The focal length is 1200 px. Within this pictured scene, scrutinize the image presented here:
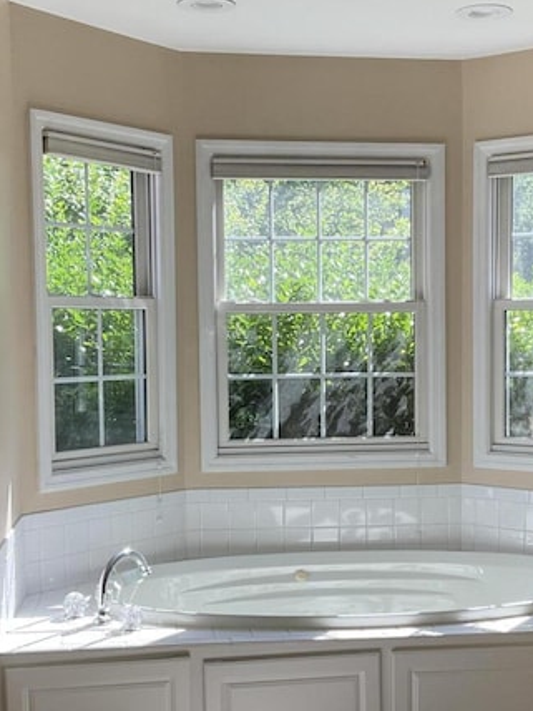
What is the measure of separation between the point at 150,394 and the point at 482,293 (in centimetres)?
145

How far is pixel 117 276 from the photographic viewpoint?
4.82 metres

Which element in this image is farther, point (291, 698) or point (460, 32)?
point (460, 32)

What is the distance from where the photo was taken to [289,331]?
516cm

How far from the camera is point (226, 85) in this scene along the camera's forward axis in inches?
198

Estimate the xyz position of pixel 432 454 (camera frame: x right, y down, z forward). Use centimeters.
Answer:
(72, 43, 515)

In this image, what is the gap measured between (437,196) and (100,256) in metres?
1.45

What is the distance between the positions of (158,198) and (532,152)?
1.54 meters

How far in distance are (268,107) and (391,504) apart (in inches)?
68.7

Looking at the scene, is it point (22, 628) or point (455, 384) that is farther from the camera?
point (455, 384)

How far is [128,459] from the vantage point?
4825 millimetres

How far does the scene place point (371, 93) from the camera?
16.7ft

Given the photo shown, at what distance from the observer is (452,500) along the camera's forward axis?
5136mm

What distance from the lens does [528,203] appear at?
5005 mm

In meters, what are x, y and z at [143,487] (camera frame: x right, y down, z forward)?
(-0.49, 0.53, 4.86)

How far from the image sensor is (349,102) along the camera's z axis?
5086 millimetres

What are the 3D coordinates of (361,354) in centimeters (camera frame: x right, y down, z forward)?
(41, 0, 520)

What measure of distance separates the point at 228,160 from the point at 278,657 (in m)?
2.16

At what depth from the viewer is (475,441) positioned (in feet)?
16.7

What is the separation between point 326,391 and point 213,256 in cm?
76
